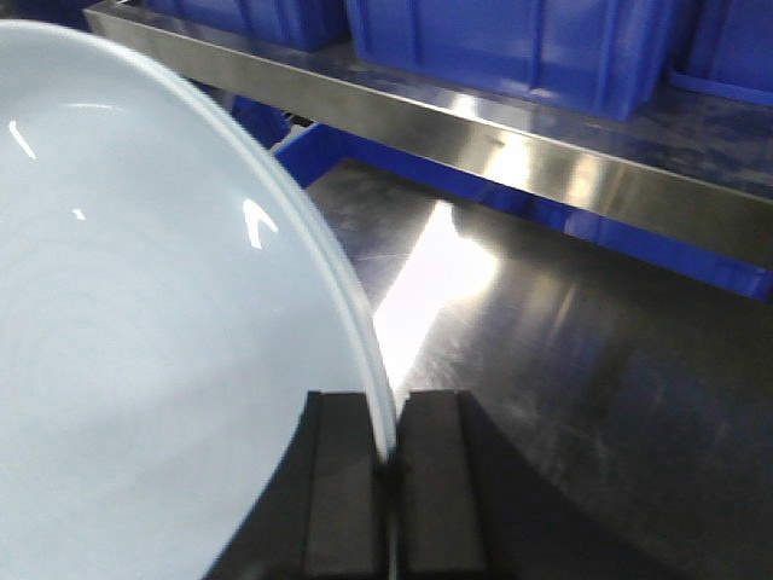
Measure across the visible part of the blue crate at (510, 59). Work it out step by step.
Real size ≈ 28.0 cm
Edges: (364, 59), (664, 59)
Apparent size = 664 − 364 = 300 px
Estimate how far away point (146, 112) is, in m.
0.128
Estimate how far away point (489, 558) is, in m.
0.072
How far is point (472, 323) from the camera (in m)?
0.503
